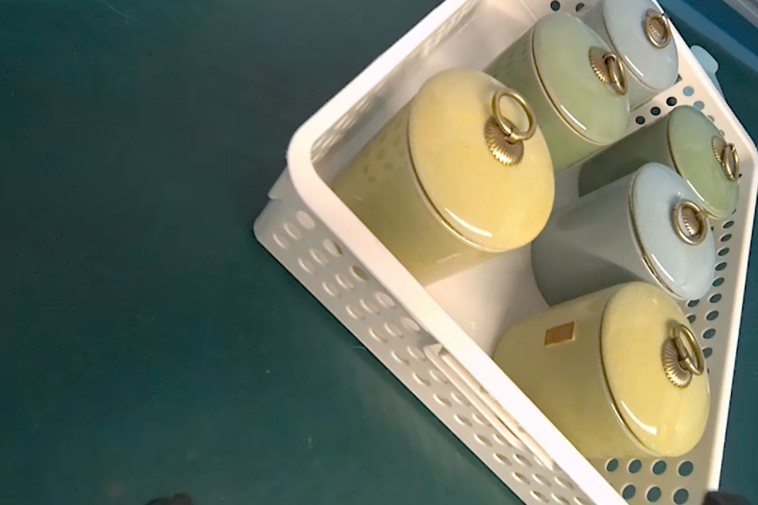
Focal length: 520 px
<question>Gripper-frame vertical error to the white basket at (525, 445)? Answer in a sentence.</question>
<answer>In the gripper's frame, the vertical correction needed to align with the white basket at (525, 445) is 3.6 inches down.</answer>
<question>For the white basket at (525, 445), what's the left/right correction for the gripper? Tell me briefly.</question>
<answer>Roughly 1.2 inches right for the white basket at (525, 445).</answer>
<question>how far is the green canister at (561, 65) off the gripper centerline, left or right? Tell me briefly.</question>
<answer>Roughly 2.3 inches right.</answer>
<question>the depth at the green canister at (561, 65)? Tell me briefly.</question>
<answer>Somewhere near 10.9 inches.</answer>
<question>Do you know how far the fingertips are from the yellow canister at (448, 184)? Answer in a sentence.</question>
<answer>It measures 4.9 inches.</answer>
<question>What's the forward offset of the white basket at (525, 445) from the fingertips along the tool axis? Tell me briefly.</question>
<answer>Looks like 3.5 inches.</answer>
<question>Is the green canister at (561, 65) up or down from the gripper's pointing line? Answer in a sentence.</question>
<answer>In the gripper frame, pointing straight at the green canister at (561, 65) requires the gripper to move up.</answer>
